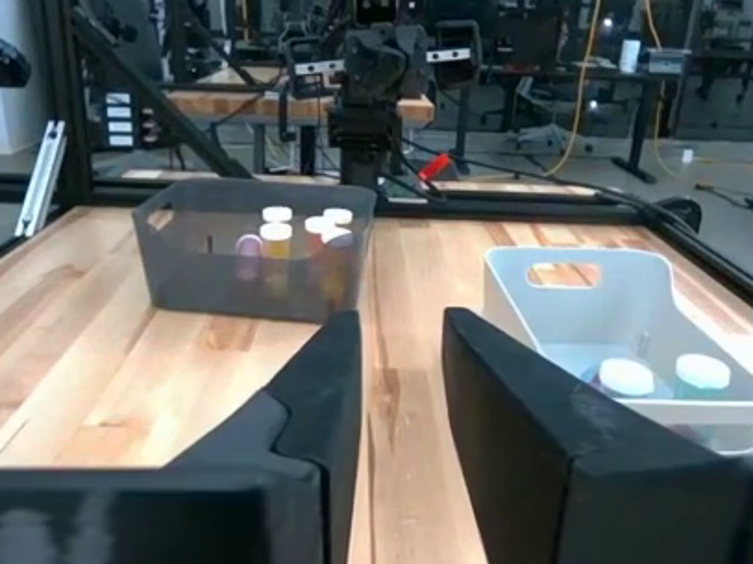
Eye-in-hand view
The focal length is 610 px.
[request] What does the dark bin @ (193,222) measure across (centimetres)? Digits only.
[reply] 17.9
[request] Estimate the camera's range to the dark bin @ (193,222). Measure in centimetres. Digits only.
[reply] 58.8
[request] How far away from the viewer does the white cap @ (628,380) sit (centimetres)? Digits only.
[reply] 34.7
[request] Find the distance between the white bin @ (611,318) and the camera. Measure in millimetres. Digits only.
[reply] 457
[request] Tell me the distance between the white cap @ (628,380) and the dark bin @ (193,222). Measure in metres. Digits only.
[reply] 0.408
